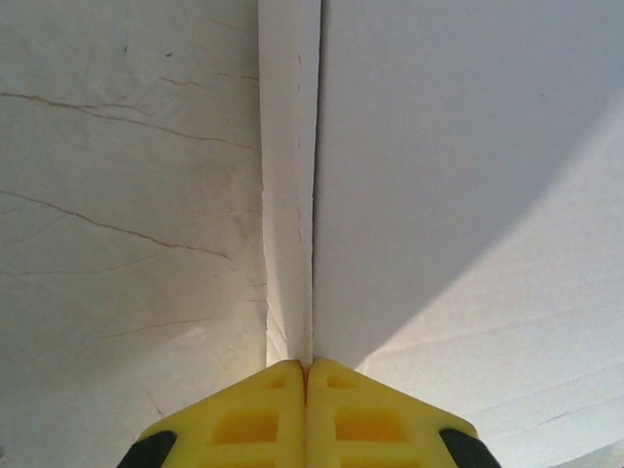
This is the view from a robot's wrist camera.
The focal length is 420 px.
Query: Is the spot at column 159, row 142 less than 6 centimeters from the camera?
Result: No
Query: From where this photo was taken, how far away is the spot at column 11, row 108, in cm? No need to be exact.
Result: 7
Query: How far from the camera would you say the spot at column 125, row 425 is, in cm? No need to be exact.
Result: 10
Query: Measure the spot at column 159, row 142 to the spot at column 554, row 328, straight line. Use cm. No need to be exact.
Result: 20
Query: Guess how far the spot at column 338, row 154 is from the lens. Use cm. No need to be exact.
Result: 12
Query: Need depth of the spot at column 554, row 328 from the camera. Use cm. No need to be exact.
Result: 21
